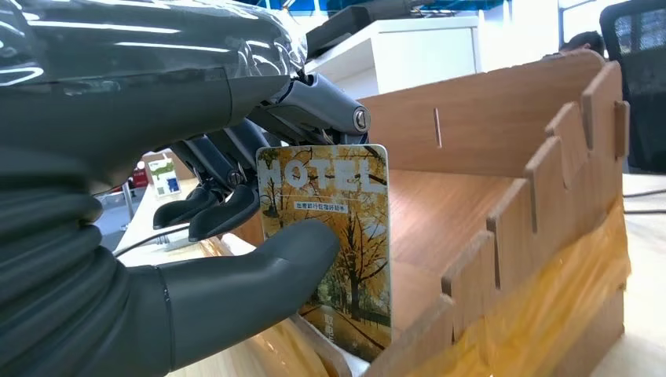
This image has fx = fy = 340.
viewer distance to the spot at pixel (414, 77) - 46.2 centimetres
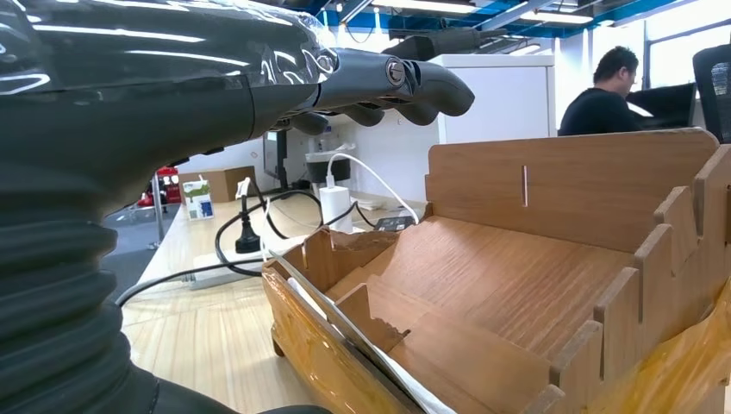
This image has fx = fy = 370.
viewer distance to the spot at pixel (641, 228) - 16.6 centimetres
